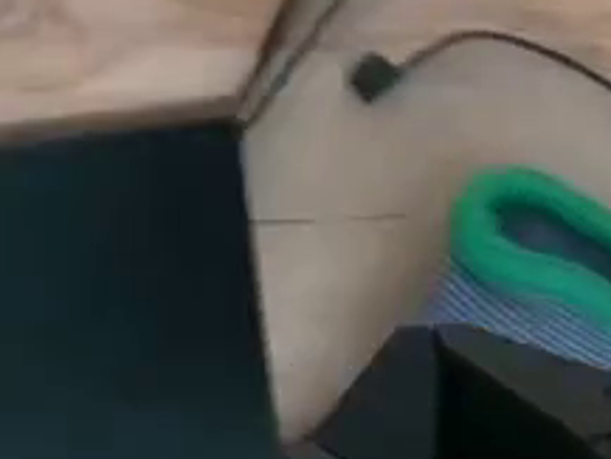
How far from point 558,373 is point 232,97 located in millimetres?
82

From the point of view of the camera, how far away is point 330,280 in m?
0.160

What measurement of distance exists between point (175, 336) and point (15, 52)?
52mm

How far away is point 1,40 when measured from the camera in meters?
0.142

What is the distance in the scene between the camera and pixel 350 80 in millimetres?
151

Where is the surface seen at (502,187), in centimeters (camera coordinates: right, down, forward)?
(3.2, -0.7, 14.8)

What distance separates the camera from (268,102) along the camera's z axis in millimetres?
150

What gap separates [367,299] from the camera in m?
0.162

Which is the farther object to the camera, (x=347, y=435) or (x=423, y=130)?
(x=423, y=130)

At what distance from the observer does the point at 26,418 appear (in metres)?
0.153

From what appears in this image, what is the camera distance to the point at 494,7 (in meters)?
0.151

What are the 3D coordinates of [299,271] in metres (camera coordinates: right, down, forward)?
(-0.001, 0.007, 0.159)

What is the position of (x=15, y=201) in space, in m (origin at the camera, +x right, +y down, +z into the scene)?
(-0.045, -0.005, 0.144)

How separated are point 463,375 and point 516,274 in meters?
0.055

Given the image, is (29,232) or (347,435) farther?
(29,232)

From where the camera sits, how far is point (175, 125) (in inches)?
5.76

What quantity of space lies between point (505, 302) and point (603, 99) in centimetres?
4.3

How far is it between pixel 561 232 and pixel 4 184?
0.091 m

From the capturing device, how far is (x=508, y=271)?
5.49 inches

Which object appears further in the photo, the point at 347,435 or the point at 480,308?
the point at 480,308

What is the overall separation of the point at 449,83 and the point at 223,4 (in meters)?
0.040
